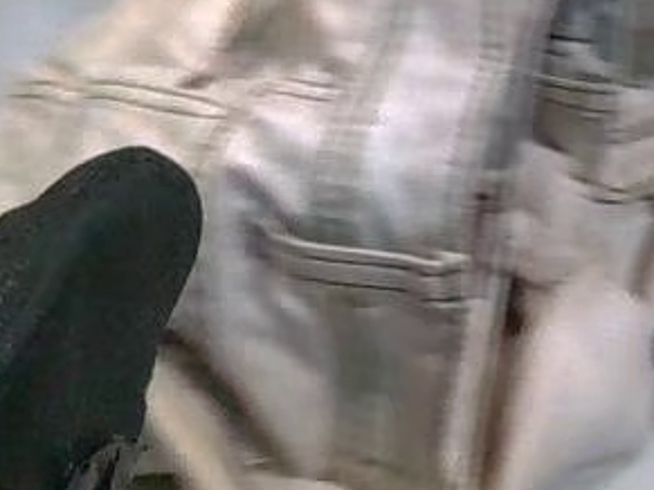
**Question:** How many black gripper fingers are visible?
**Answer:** There is one black gripper finger visible.

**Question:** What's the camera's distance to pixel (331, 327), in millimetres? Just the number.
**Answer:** 234

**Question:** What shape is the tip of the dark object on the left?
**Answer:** Rounded

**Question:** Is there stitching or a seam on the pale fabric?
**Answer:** Yes, there is.

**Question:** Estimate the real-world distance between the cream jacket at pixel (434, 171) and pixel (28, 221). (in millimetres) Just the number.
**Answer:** 146

